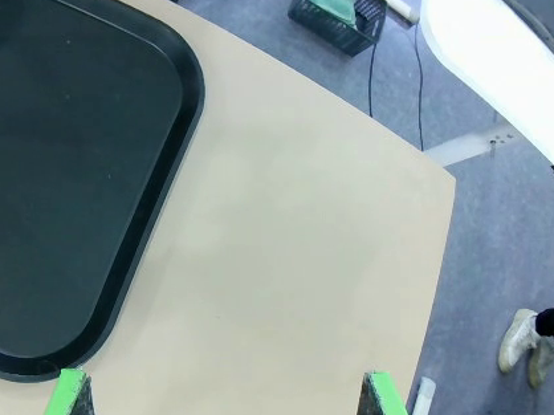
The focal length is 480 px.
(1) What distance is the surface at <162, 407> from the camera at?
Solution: 0.292 m.
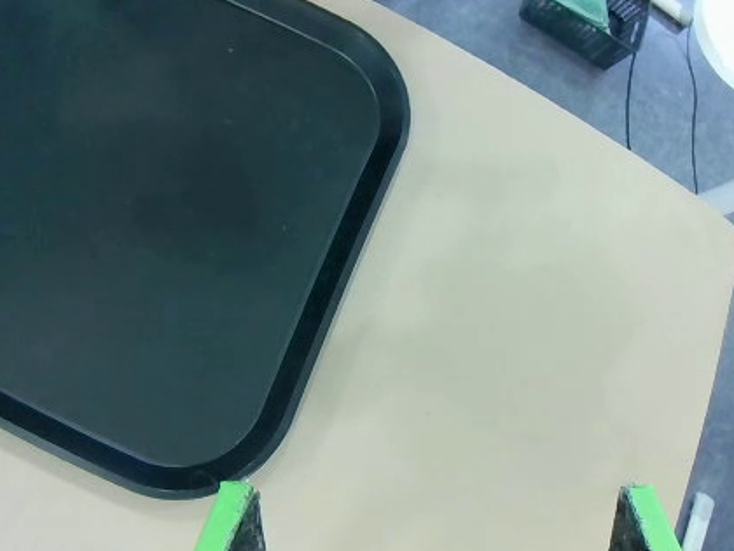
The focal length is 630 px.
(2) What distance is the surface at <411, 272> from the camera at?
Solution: 0.337 m.
